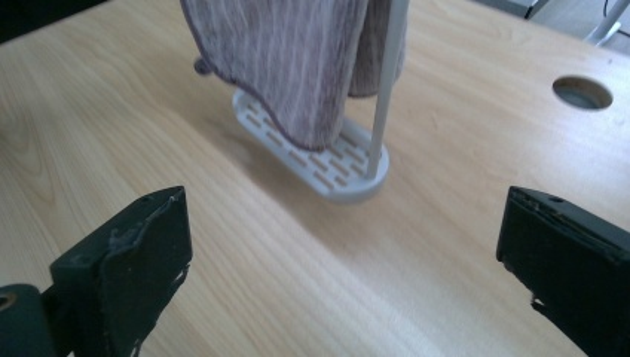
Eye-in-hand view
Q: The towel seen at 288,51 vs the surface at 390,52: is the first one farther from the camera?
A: yes
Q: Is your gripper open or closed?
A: Open
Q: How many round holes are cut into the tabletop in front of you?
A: There is one round hole in the tabletop.
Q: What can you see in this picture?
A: A greyish-purple towel hangs on a white rack with a slotted base, standing on a light wood table between two black gripper fingers.
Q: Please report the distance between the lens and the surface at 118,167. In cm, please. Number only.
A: 28.4
